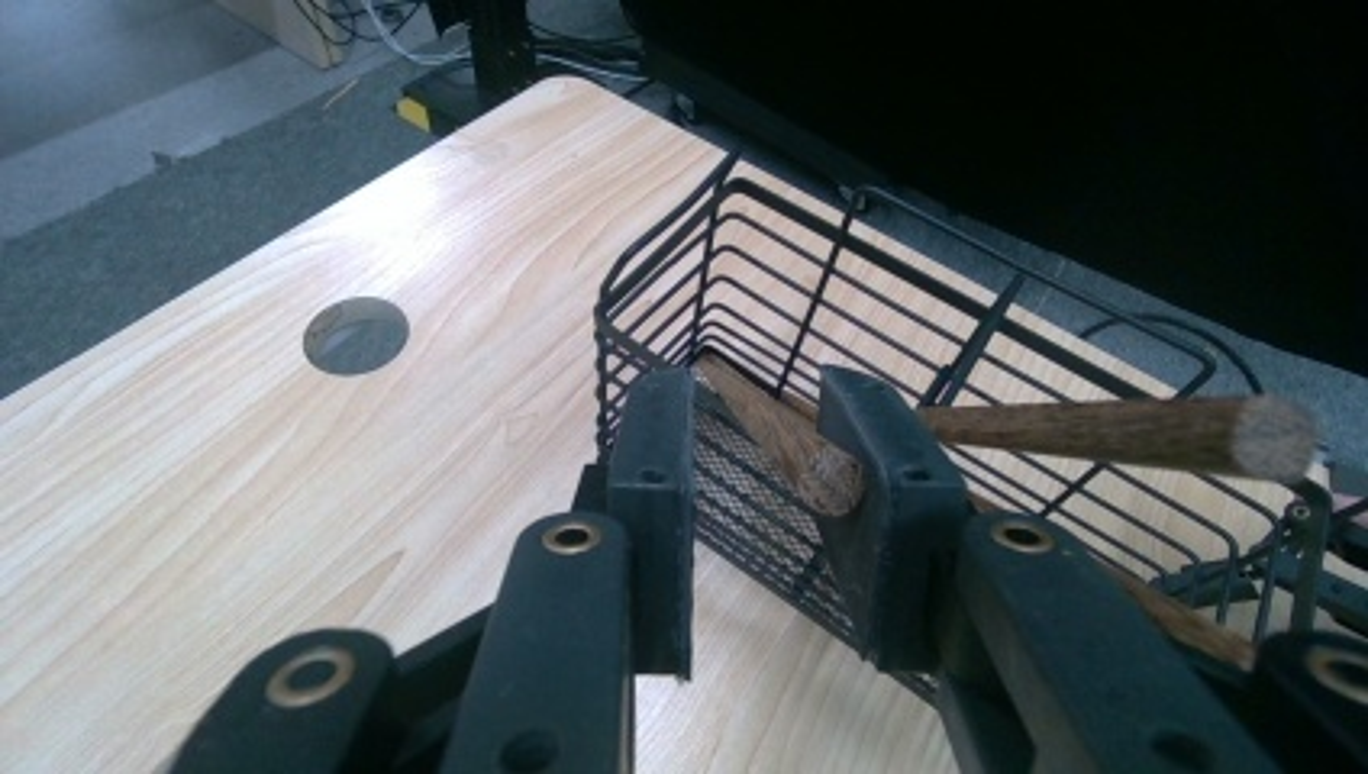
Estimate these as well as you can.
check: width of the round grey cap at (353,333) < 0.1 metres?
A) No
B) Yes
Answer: B)
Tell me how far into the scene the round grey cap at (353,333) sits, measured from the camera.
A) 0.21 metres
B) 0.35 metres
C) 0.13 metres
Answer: B)
